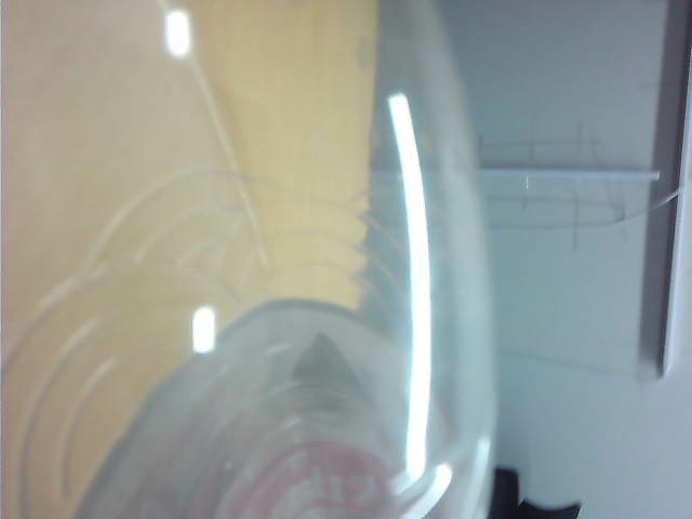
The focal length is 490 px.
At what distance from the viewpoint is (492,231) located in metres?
1.67

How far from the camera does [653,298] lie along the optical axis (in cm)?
156.1

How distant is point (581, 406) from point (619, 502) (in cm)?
35.3

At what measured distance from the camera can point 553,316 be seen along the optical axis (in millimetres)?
1638

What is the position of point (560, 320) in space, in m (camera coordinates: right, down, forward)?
(0.689, 0.207, 1.633)

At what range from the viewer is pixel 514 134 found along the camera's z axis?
1.63 metres

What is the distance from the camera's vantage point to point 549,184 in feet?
5.30

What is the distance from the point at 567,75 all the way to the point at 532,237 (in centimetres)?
52.1

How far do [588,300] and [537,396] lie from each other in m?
0.36

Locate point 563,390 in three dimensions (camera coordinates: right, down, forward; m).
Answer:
(0.704, 0.442, 1.644)

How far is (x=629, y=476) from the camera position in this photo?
1.63 m

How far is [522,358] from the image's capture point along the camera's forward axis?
1666mm

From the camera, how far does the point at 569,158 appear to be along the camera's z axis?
159.1 centimetres

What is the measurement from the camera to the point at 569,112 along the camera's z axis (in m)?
1.57

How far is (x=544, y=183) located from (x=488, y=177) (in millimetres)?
179

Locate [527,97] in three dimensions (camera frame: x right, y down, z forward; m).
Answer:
(0.569, -0.521, 1.607)

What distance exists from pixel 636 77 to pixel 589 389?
3.266 feet

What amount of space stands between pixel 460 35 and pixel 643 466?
154.7 cm
